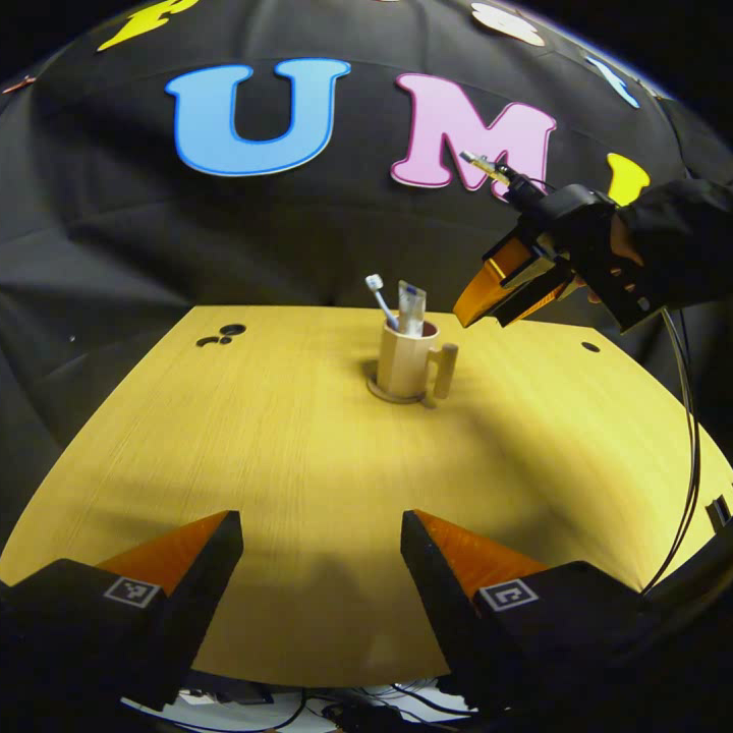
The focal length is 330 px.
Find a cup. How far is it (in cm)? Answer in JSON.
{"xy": [410, 352], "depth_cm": 39.4}
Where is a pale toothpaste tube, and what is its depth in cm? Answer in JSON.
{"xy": [410, 293], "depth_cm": 36.1}
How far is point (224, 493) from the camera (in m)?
0.291
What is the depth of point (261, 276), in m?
0.644
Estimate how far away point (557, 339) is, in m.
0.627
